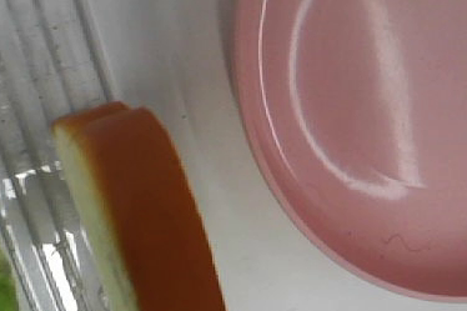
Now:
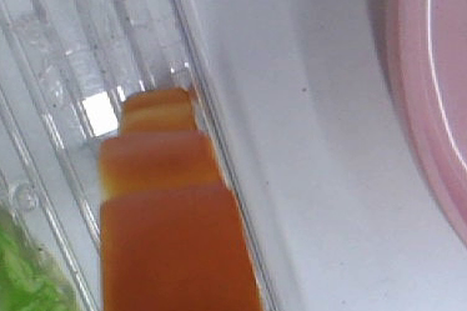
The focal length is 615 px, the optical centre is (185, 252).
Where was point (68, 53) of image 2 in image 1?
[14, 83]
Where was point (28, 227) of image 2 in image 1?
out of view
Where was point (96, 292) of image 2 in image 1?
[29, 270]
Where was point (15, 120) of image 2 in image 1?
out of view
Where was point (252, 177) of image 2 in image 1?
hidden
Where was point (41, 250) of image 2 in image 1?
out of view
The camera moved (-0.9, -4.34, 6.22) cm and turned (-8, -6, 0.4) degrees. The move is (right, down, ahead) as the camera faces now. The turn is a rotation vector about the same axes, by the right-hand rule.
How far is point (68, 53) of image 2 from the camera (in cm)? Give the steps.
Same point in image 1: (14, 83)
Lens distortion: small
With the camera's turn undone = (14, 83) rotated by (8, 6, -0.4) degrees = (74, -7)
Disparity in y = -7 - 53 = -60 px
Pixels from centre = -7 - 252 = -259 px
Depth = (focal length * move down - pixels from centre * move ahead) / disparity = (615 * (-4.34) - (-259) * 6.22) / (-60) = (-2669.1 - (-1610.98)) / (-60) = -1058.12 / (-60) = 17.6 cm
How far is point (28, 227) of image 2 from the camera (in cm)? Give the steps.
Same point in image 1: out of view, so can't triangulate
Estimated depth ~ 20.1 cm
